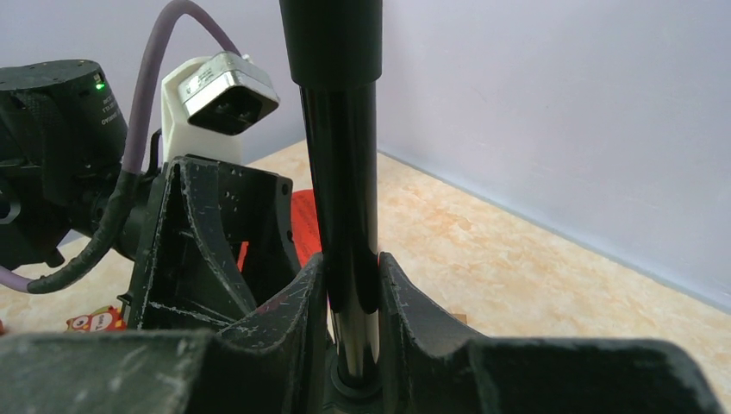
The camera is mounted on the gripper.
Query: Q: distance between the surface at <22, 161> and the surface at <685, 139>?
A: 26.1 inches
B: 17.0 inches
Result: A
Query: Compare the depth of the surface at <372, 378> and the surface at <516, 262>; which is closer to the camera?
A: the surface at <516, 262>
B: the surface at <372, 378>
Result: B
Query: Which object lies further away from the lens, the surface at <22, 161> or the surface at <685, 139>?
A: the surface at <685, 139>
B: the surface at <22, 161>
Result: A
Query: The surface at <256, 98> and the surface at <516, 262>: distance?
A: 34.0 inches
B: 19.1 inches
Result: B
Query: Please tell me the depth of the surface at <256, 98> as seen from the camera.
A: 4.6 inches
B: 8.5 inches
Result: B
